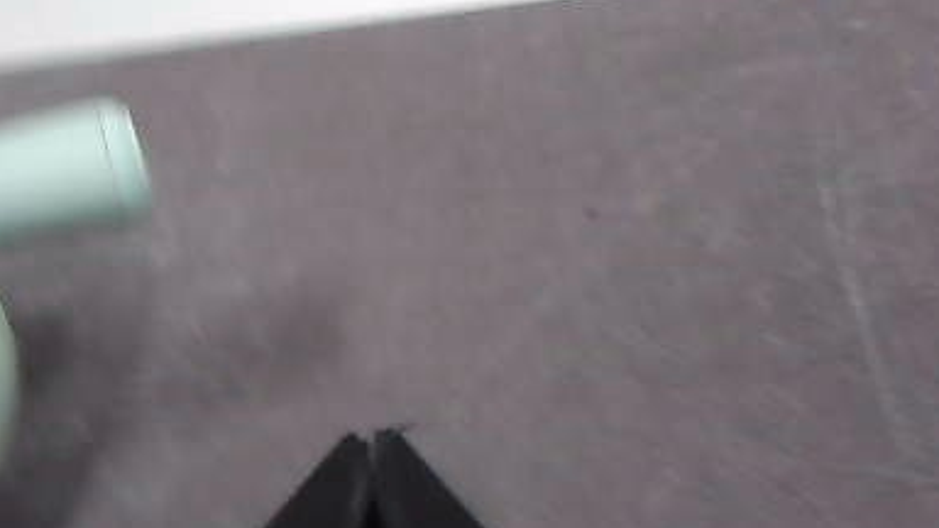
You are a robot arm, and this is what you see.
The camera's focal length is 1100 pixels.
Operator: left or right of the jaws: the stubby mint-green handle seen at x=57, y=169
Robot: left
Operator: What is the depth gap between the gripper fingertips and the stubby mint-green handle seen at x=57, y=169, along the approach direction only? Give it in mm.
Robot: roughly 170 mm
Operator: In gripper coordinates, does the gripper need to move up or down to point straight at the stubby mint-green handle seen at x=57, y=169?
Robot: down
